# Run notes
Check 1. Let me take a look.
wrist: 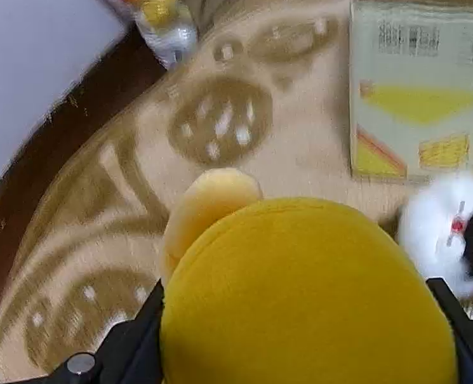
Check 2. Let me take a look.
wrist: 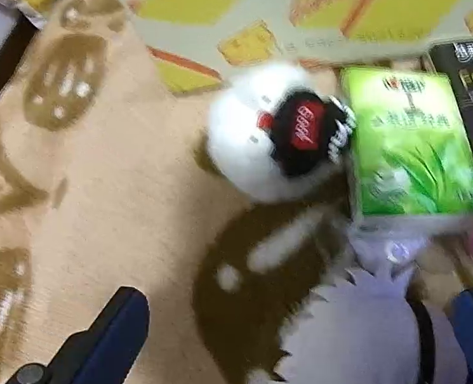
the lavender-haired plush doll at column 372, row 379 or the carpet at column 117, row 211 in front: The lavender-haired plush doll
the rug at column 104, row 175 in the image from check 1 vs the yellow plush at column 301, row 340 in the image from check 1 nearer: The yellow plush
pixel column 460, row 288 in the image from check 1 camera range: 164 millimeters
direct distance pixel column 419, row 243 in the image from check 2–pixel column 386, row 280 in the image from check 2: 28 millimeters
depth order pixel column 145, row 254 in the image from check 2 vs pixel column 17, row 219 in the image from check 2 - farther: Pixel column 17, row 219 in the image from check 2
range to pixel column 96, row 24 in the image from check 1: 1009 millimeters
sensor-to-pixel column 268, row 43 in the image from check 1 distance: 350 millimeters
